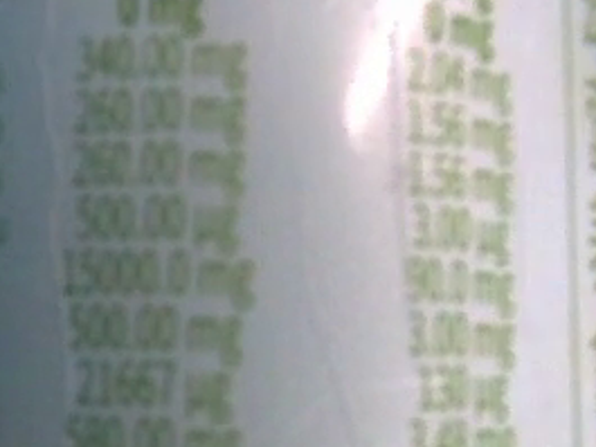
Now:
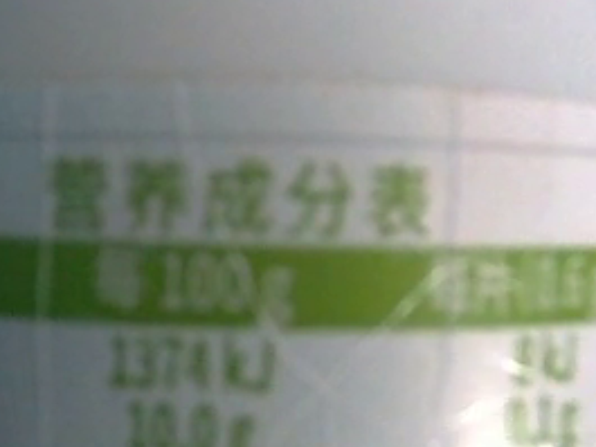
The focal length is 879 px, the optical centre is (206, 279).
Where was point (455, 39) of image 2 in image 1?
out of view
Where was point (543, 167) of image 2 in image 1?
out of view
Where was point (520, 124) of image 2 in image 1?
out of view
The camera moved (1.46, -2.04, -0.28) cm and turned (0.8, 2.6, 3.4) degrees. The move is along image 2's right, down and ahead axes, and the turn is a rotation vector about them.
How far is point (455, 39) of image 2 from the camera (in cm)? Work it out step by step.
Match in image 1: out of view, so can't triangulate
Depth ≈ 4.4 cm
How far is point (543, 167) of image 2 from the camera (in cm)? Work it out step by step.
Match in image 1: out of view, so can't triangulate
Depth ≈ 4.5 cm
